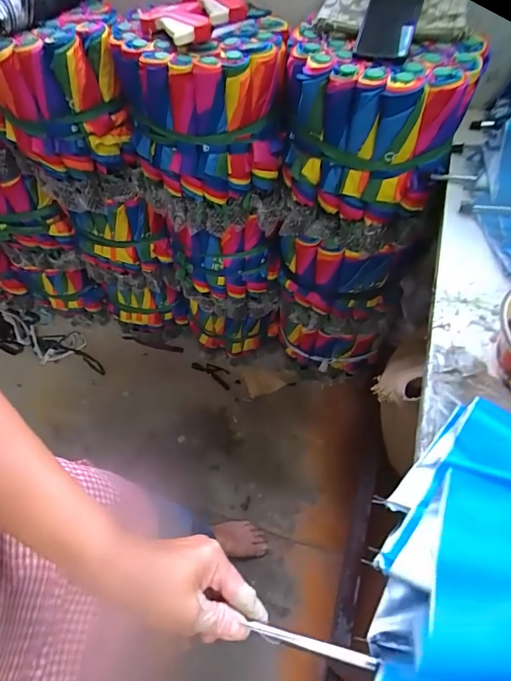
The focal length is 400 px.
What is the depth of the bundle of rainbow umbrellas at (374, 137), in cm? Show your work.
Edge pixels: (287, 61), (487, 61)
Real size ≈ 32.3 cm
Size in pixels = 487 − 287 = 200 px
Depth = focal length × real size / size in pixels = 400 × 32.3 / 200 = 64.6 cm
